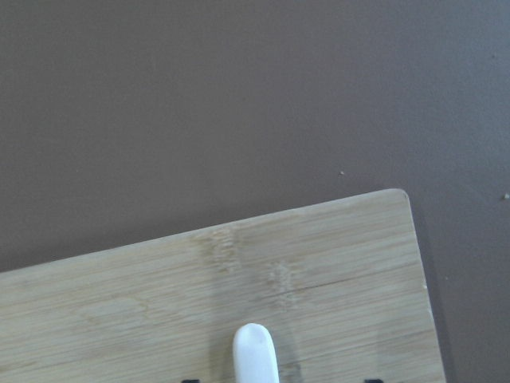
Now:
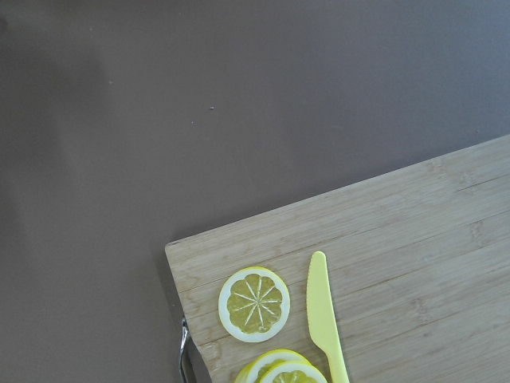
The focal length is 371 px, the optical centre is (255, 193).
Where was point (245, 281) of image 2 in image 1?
out of view
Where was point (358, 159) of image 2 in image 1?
[83, 209]
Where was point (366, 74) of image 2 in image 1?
[123, 36]
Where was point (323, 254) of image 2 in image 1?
out of view
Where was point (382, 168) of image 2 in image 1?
[130, 232]
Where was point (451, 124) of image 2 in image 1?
[287, 153]
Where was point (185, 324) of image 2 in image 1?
out of view
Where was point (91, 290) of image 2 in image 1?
out of view
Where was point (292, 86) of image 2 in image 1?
out of view
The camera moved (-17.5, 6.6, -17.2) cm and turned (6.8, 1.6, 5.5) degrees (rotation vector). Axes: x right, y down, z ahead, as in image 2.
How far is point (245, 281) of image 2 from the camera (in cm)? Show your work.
In image 1: out of view, so can't triangulate
Depth ≈ 29.8 cm
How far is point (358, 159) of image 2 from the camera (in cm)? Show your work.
In image 1: (83, 209)
Lens distortion: small
Without the rotation = (83, 209) rotated by (-6.8, -1.6, -5.5) degrees = (72, 272)
Parallax in x = 72 − 358 = -286 px
Pixels from centre = 72 − 255 = -183 px
Depth = (focal length × move right − pixels from centre × move ahead) / parallax = (371 × (-17.5) − (-183) × (-17.2)) / (-286) = (-6492.5 − 3147.6) / (-286) = -9640.1 / (-286) = 33.7 cm
